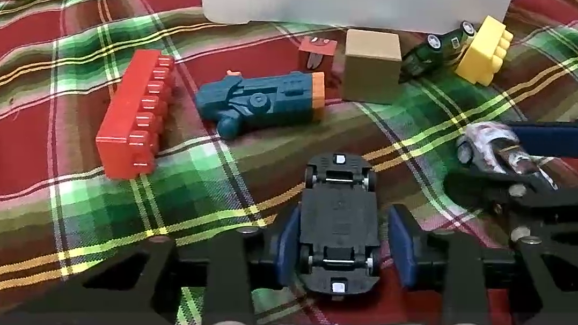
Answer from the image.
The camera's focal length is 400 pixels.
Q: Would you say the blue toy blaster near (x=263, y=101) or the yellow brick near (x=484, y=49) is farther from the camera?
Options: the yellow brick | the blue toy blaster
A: the yellow brick
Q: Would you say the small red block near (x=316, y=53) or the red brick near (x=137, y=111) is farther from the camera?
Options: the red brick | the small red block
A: the small red block
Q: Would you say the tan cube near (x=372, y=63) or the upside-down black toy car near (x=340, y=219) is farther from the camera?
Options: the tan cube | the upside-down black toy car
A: the tan cube
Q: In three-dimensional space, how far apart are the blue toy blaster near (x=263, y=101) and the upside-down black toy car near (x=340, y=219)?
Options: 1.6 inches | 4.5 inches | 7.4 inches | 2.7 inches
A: 2.7 inches
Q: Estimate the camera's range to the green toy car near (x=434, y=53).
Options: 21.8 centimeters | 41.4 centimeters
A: 21.8 centimeters
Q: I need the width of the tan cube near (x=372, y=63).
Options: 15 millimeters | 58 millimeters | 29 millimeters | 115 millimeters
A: 29 millimeters
